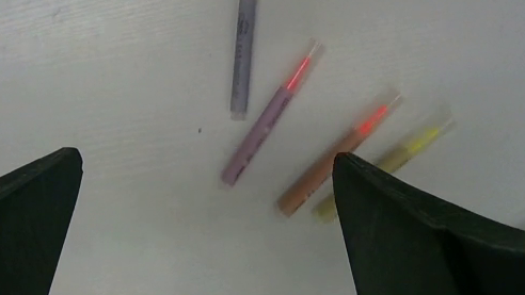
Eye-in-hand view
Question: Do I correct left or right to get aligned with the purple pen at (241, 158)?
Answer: Right.

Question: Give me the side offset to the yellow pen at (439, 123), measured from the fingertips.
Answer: Right 158 mm.

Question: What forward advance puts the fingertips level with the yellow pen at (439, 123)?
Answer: 96 mm.

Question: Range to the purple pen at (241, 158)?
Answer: 286 mm.

